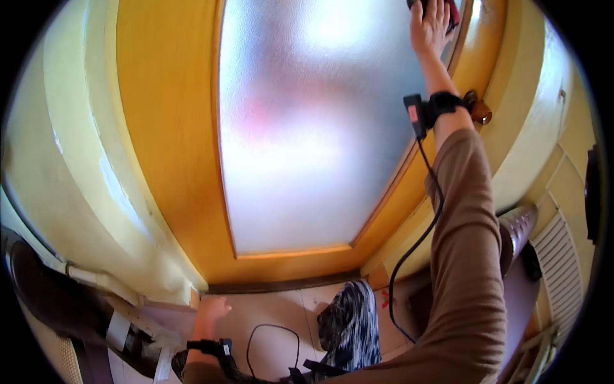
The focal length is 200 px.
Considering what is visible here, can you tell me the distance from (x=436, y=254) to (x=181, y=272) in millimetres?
722

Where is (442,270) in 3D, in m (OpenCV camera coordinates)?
(0.166, 0.090, 0.174)

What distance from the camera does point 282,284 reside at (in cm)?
85.5

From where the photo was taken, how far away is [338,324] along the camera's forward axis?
46.4 centimetres

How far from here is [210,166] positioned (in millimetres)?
338

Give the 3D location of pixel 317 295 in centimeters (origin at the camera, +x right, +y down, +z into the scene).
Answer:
(8.6, 51.3, 90.4)

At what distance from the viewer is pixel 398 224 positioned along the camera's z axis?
2.400 feet

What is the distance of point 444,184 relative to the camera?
201mm

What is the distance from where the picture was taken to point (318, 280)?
91.5 cm

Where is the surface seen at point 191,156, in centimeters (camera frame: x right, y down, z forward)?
(-20.1, -6.9, 31.8)

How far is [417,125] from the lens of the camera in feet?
0.804

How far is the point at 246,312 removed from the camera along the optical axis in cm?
70.1

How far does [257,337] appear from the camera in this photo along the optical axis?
0.587 m
